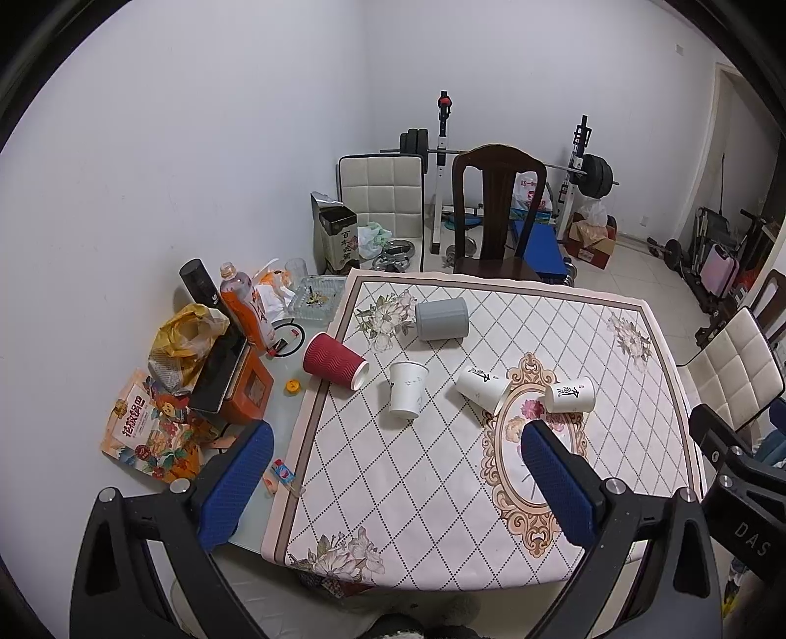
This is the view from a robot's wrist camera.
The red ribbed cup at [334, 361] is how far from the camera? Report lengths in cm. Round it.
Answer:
55 centimetres
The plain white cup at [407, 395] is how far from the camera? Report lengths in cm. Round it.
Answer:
51 centimetres
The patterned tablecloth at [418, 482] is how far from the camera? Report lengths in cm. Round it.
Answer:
47 centimetres
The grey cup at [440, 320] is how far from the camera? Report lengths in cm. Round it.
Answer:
60 centimetres
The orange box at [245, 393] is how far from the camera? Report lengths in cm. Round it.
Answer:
50 centimetres
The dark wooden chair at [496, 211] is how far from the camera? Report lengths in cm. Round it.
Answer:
122 centimetres
